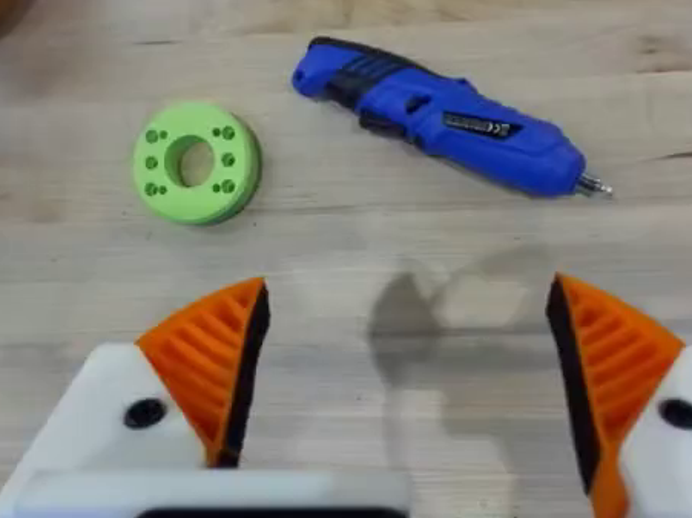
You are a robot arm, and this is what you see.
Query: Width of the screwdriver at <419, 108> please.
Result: 51mm.
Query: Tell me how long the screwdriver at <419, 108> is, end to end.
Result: 221mm.
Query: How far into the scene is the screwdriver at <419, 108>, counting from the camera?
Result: 366mm.
